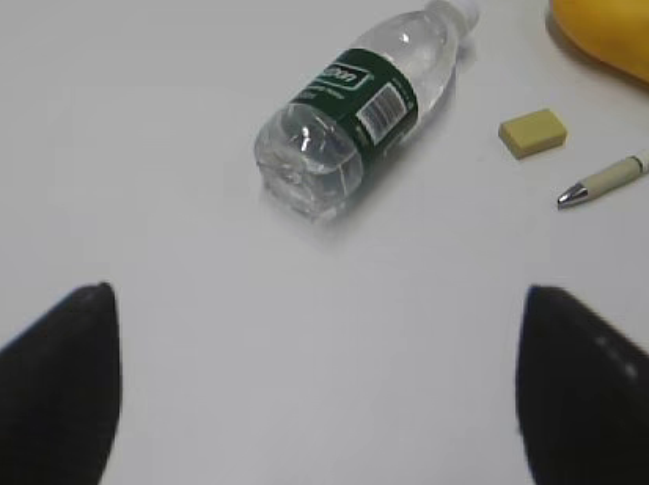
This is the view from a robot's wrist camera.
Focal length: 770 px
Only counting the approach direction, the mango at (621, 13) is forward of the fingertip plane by 0.356 meters.
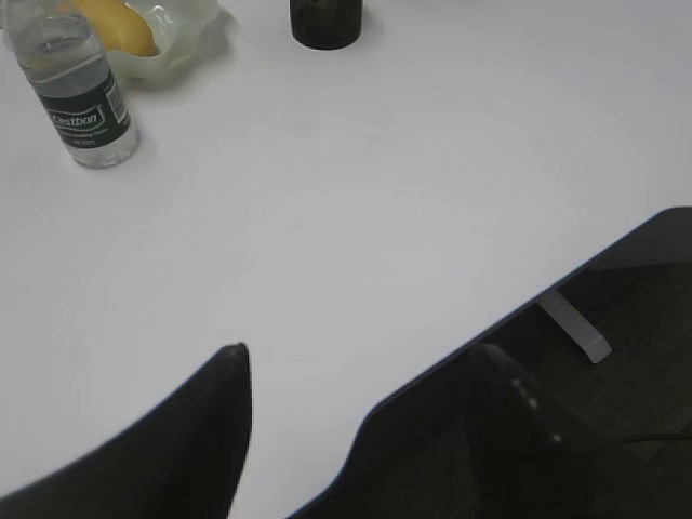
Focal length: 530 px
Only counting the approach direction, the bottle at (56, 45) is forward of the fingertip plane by 0.302 meters.
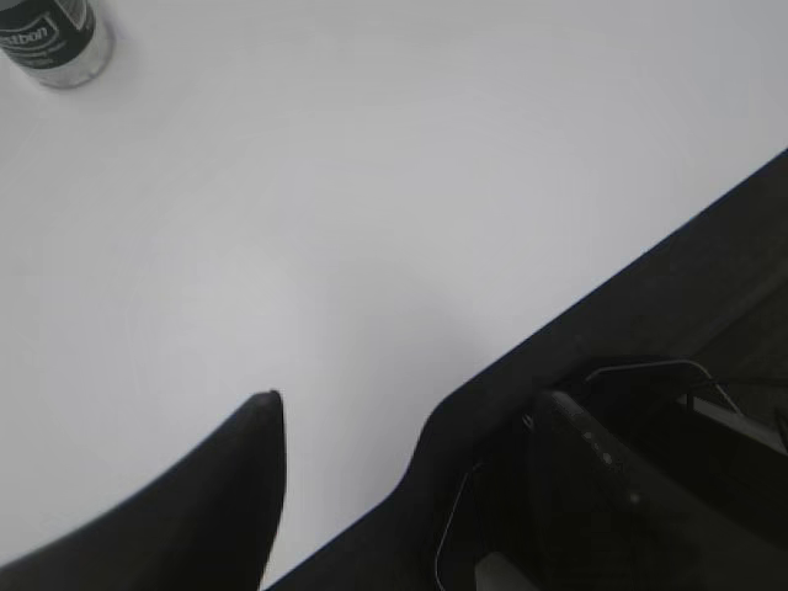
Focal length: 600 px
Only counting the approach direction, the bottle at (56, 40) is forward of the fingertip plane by 0.273 meters.
